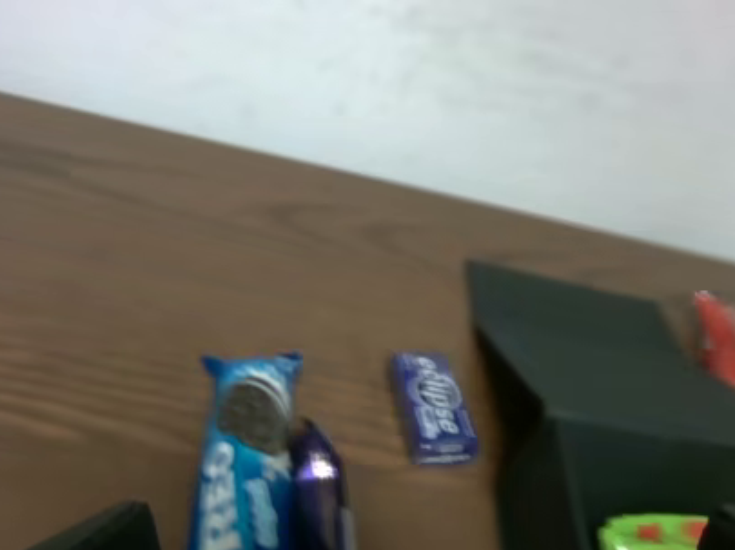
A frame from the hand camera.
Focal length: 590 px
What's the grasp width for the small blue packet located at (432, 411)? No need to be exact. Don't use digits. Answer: four centimetres
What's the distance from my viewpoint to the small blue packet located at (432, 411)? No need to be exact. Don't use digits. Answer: thirty-six centimetres
